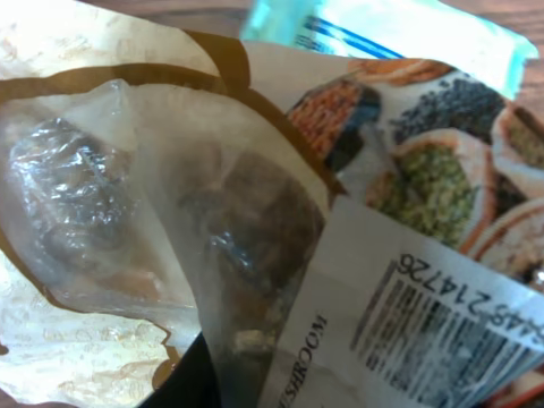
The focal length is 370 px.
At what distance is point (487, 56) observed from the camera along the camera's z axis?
0.149 meters

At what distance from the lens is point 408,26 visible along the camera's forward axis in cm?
15.5

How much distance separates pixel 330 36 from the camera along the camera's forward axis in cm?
16.0

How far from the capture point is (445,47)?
15.2 centimetres

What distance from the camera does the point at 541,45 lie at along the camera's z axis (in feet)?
0.542
